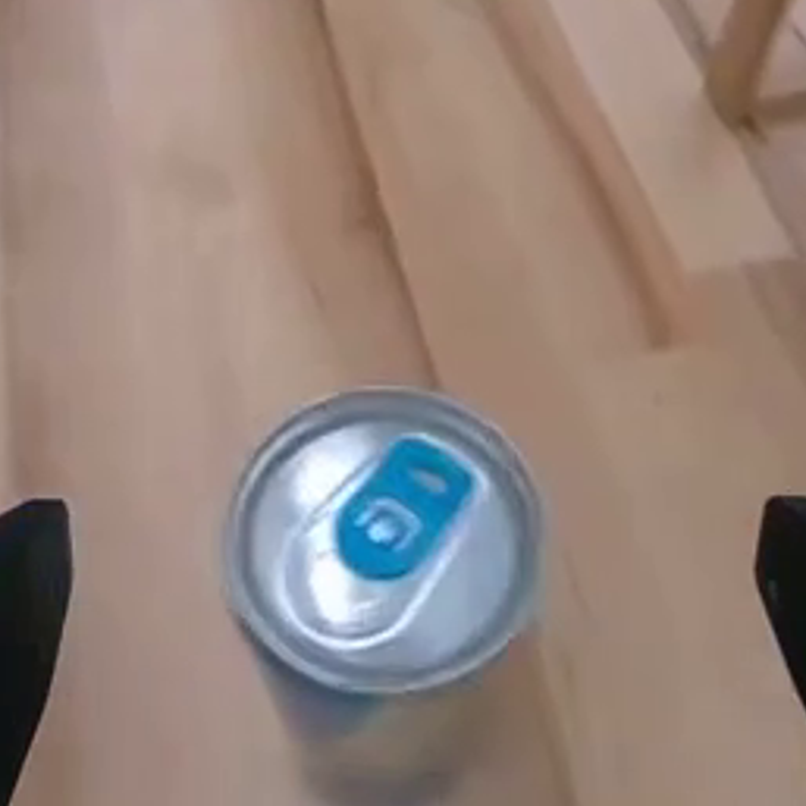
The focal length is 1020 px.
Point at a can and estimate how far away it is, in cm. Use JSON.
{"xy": [384, 522], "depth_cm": 16.1}
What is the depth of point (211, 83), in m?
0.406
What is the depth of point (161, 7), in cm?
43.1
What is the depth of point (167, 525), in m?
0.307
